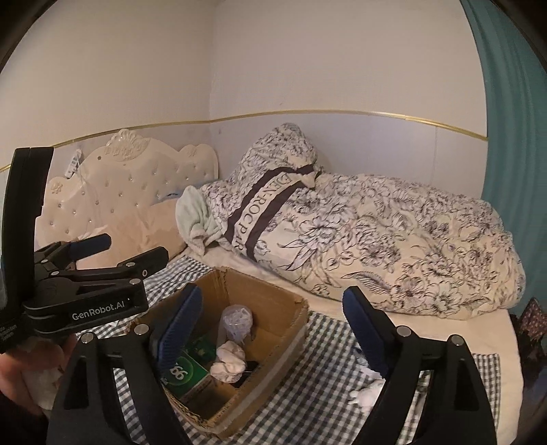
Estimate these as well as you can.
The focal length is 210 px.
**Question:** How far back from the lens is the spot at pixel (304, 137), in cm? Reply in plain English.
**Answer:** 100.7cm, roughly.

**Question:** please estimate depth for the spot at pixel (419, 287)
[cm] Reply in plain English.
**Answer:** 42.9cm from the camera.

**Question:** Along the viewing direction, how far away is the spot at pixel (339, 249), in cm? Reply in plain English.
**Answer:** About 53.4cm from the camera.

**Question:** Quick one: depth of the spot at pixel (360, 177), in cm? Reply in plain English.
**Answer:** 77.3cm.

